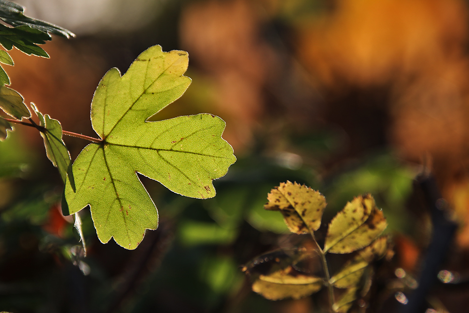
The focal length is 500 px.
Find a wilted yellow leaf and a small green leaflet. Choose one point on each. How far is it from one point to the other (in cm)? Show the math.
Wilted yellow leaf: at (287, 285), depth ≈ 14.4 cm
Small green leaflet: at (144, 148), depth ≈ 13.3 cm
Offset across the image ≈ 5.6 cm
Depth offset = 14.4 - 13.3 = 1.1 cm
Total distance = √(offset across the image² + depth offset²) = √(5.6² + 1.1²) = 5.7 cm
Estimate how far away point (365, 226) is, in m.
0.141
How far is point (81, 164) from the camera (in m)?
0.131
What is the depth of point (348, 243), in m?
0.143
